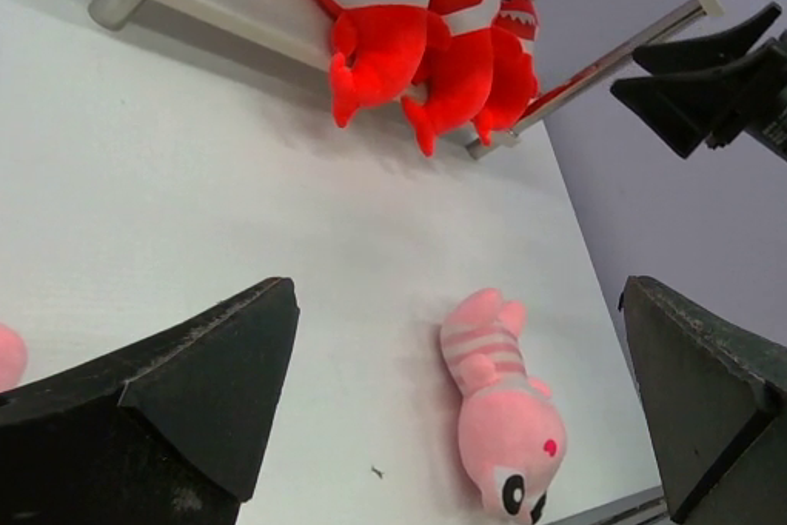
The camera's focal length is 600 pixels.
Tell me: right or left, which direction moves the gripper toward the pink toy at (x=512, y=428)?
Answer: right
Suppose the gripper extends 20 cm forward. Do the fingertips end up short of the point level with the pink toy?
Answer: No.
